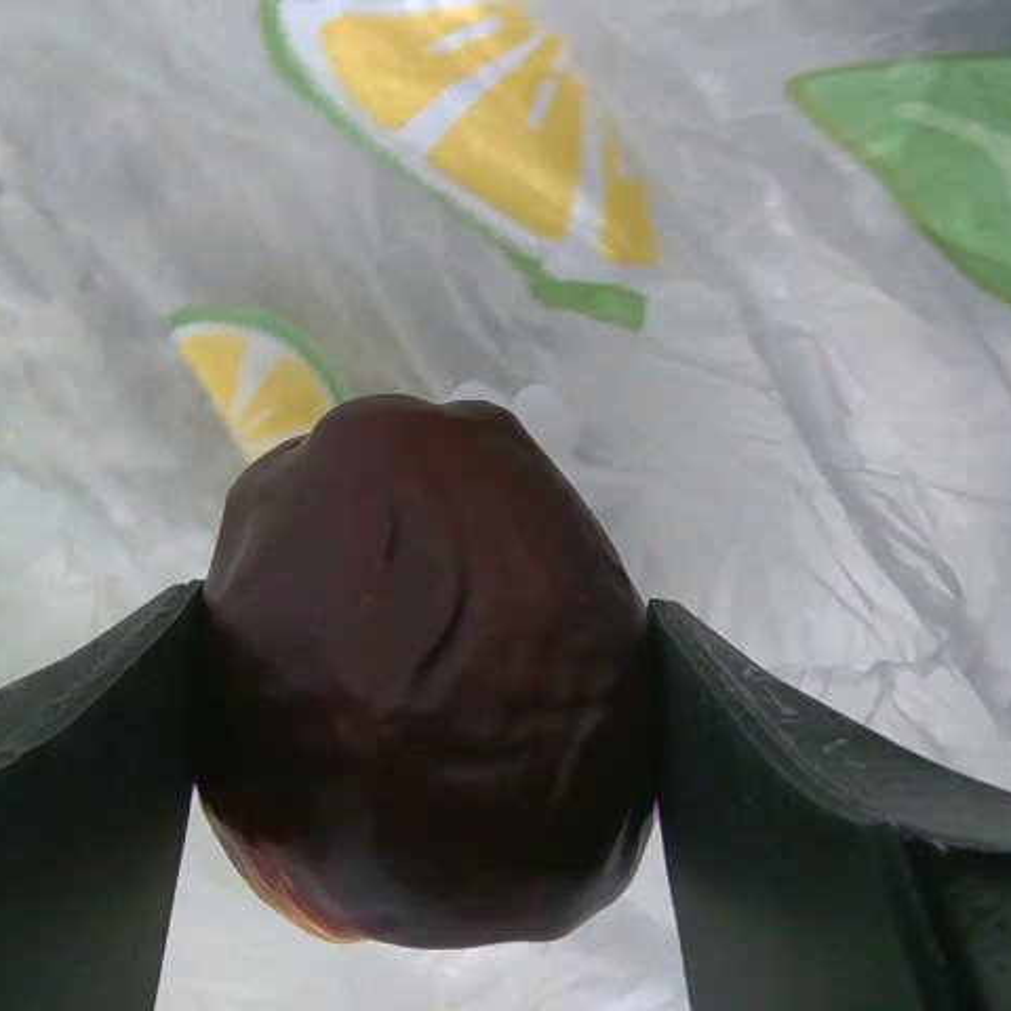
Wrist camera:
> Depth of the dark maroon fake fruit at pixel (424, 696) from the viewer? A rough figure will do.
Roughly 11 centimetres from the viewpoint.
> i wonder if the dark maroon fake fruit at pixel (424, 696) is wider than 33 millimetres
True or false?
true
